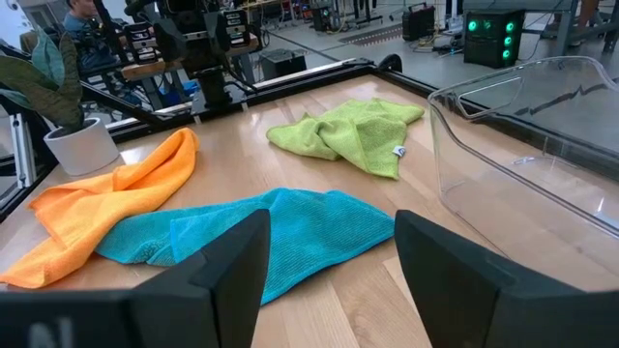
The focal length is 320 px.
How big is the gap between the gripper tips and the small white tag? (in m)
0.332m

